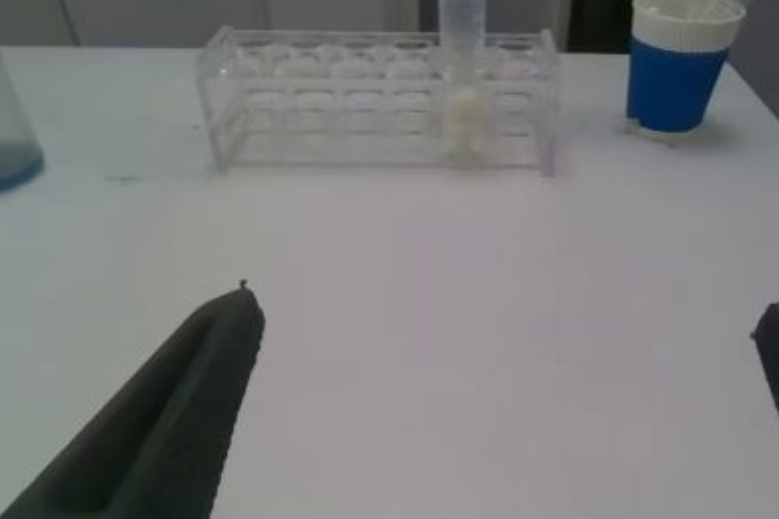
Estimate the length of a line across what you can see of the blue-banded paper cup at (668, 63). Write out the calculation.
True size ~ 6.3 cm
Opposite edges: (631, 61), (722, 68)
Apparent size = sqrt((722 - 631)**2 + (68 - 61)**2) = 91 px
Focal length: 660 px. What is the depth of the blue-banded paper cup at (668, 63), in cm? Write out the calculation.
Depth = focal length * true size / apparent size = 660 * 6.3 / 91 = 45.7 cm
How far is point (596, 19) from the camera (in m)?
2.564
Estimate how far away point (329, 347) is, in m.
0.326
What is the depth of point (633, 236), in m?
0.402
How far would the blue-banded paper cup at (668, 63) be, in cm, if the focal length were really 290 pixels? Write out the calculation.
Depth = focal length * true size / apparent size = 290 * 6.3 / 91 = 20.1 cm
